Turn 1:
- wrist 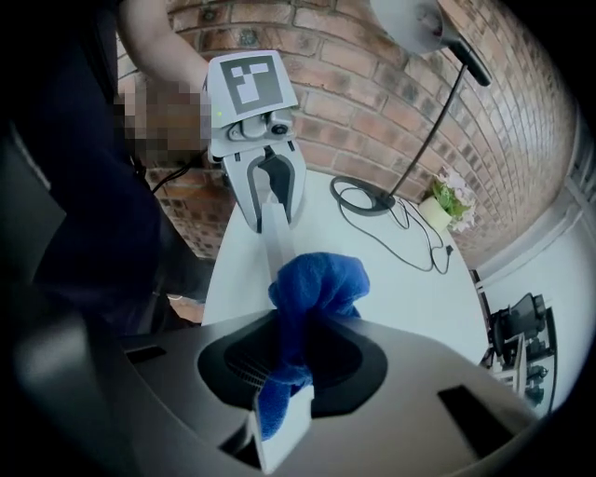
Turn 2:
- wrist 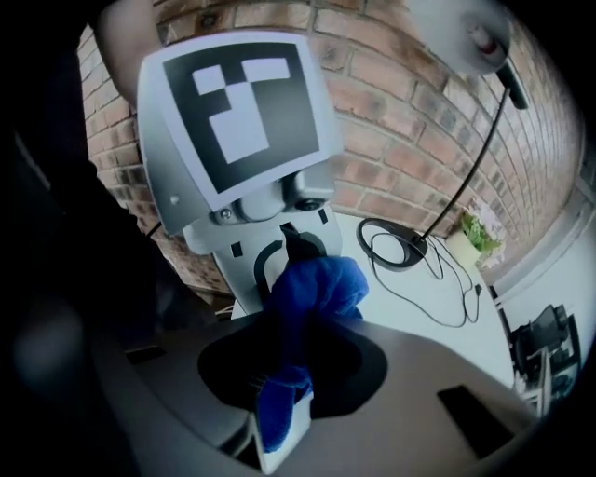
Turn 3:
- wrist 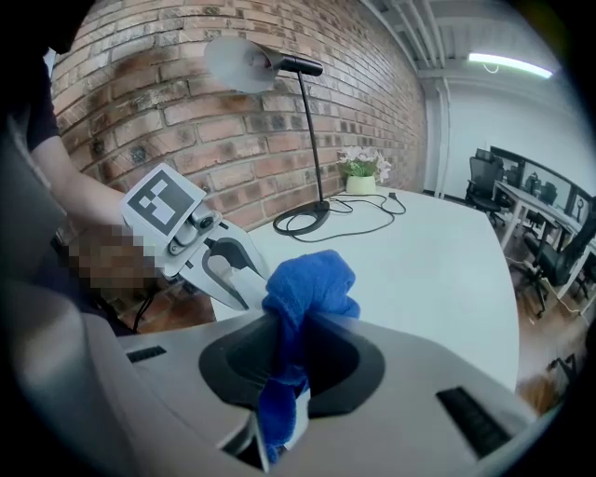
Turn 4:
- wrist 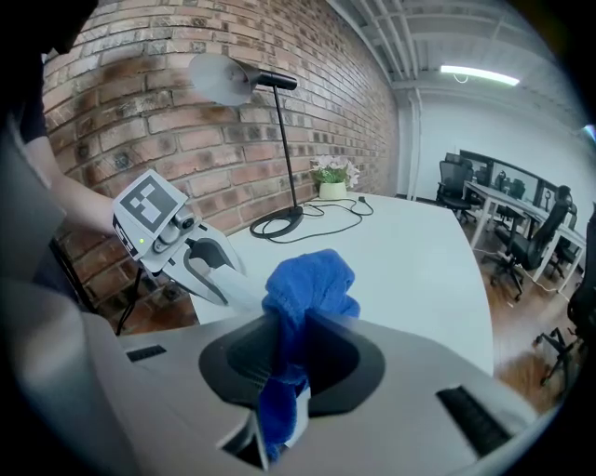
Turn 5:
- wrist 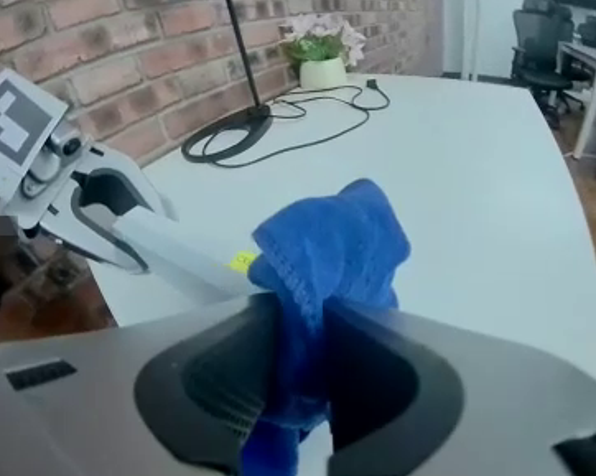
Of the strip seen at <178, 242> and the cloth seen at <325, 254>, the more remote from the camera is the strip.
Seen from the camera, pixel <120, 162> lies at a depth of 20.4 cm.
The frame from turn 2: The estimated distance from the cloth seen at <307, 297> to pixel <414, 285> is 26.4 cm.
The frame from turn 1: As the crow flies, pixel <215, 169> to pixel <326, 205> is 33.6 cm.
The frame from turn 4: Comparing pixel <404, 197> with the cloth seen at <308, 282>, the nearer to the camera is the cloth seen at <308, 282>.
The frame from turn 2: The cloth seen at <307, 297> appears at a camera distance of 8.6 cm.
